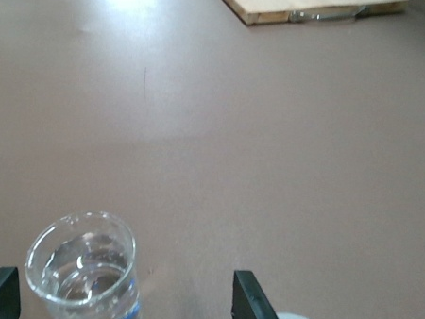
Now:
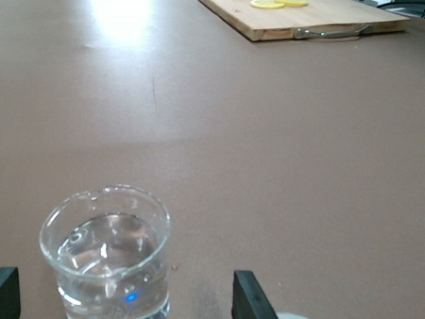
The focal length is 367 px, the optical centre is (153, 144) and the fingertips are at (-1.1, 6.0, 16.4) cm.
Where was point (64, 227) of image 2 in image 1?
[48, 249]
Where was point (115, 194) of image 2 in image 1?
[91, 219]
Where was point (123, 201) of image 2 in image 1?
[98, 224]
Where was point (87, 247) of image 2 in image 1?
[68, 261]
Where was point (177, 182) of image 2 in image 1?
[167, 184]
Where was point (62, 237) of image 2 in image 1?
[46, 258]
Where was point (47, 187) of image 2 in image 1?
[42, 189]
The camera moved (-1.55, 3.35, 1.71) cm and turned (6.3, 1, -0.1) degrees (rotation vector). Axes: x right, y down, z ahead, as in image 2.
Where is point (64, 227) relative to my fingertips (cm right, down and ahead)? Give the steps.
In image 1: (48, 249)
Lens distortion: small
With the camera's turn undone = (48, 249) rotated by (-6.3, -1, 0.1) degrees = (37, 295)
Parallax in y = 295 − 227 = 68 px
Pixels from centre = 295 − 144 = 151 px
Depth = (focal length × move down − pixels from centre × move ahead) / parallax = (367 × 3.35 − 151 × 1.71) / 68 = (1229.45 − 258.21) / 68 = 971.24 / 68 = 14.3 cm
Right of the camera = (x − centre x) × depth / focal length = (64 − 153) × 14.3 / 367 = -3.5 cm
Down from the camera = (y − centre y) × depth / focal length = (227 − 144) × 14.3 / 367 = 3.2 cm
From the fingertips = (right, down, depth) − fingertips = (-3.5, 3.2, 14.3) − (-1.1, 6.0, 16.4) = (-2.4, -2.8, -2.1) cm
Between the fingers? no
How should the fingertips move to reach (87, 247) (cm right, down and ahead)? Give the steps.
In image 1: (68, 261)
Lens distortion: small
With the camera's turn undone = (68, 261) rotated by (-6.3, -1, 0.1) degrees = (57, 308)
Parallax in y = 308 − 247 = 61 px
Pixels from centre = 308 − 144 = 164 px
Depth = (focal length × move down − pixels from centre × move ahead) / parallax = (367 × 3.35 − 164 × 1.71) / 61 = (1229.45 − 280.44) / 61 = 949.01 / 61 = 15.6 cm
Right of the camera = (x − centre x) × depth / focal length = (87 − 153) × 15.6 / 367 = -2.8 cm
Down from the camera = (y − centre y) × depth / focal length = (247 − 144) × 15.6 / 367 = 4.4 cm
From the fingertips = (right, down, depth) − fingertips = (-2.8, 4.4, 15.6) − (-1.1, 6.0, 16.4) = (-1.7, -1.6, -0.8) cm
Between the fingers? maybe
